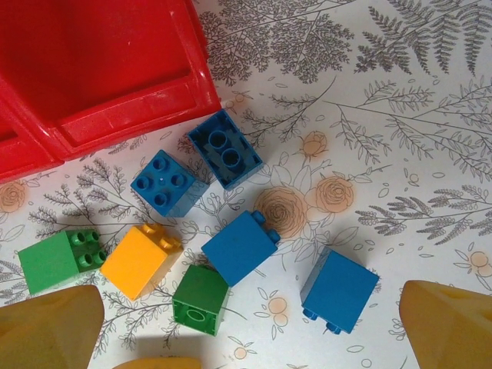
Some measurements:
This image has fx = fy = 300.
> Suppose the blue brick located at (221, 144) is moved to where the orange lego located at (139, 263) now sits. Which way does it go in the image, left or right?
left
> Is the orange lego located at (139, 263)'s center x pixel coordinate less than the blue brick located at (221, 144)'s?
yes
